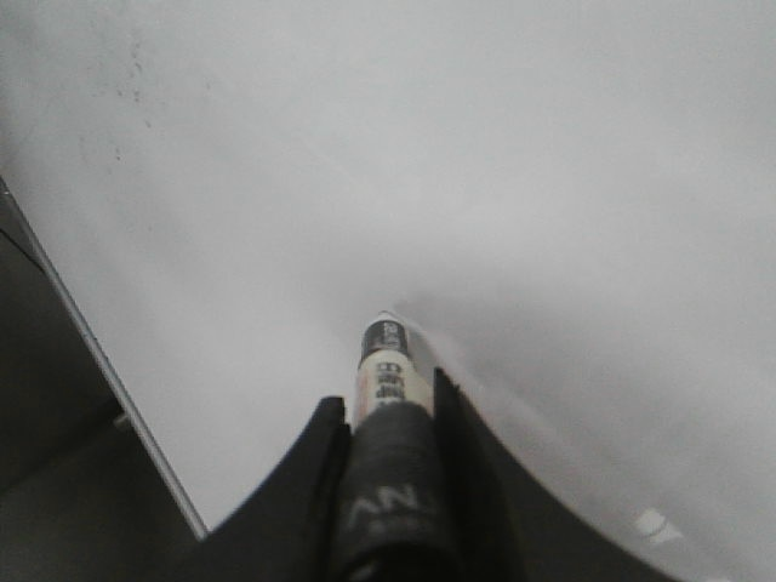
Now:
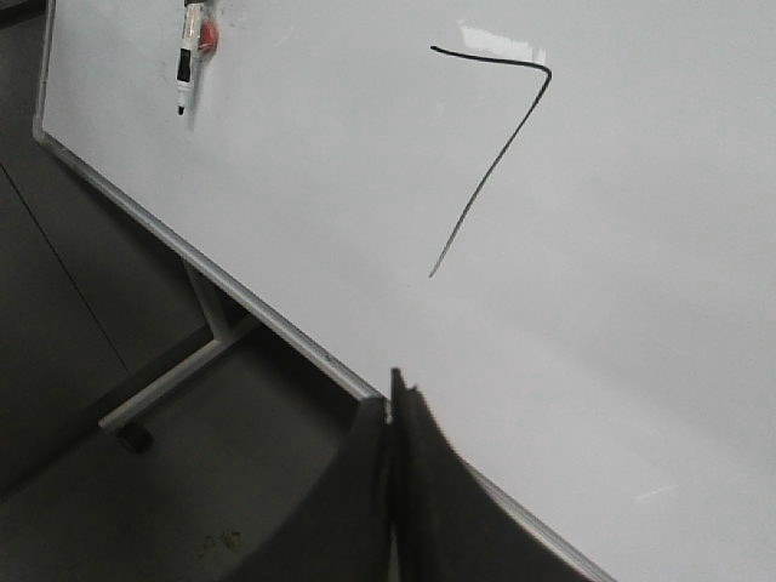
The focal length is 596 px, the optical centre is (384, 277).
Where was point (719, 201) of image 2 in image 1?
out of view
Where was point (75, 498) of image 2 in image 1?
[93, 487]
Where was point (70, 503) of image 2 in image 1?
[88, 492]
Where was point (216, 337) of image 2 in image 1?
hidden
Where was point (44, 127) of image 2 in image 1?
out of view
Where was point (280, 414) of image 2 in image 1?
hidden
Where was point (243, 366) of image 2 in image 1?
hidden
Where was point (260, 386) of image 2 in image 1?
hidden
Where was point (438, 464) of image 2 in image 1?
on the gripper
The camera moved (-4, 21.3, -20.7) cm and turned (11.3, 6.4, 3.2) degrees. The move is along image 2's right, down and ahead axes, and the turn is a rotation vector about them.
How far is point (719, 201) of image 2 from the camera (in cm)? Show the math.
Same point in image 1: out of view, so can't triangulate
Depth ≈ 31.6 cm
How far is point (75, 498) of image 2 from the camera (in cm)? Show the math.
Same point in image 1: (93, 487)
Lens distortion: small
Corrected for the turn = (93, 487) rotated by (-11.3, -6.4, -3.2) degrees = (-13, 673)
Parallax in y = 673 − 498 = 175 px
Pixels from centre = 673 − 277 = 396 px
Depth = (focal length × move down − pixels from centre × move ahead) ÷ parallax = (596 × 21.3 − 396 × (-20.7)) ÷ 175 = (12694.8 − (-8197.2)) ÷ 175 = 20892 ÷ 175 = 119.4 cm
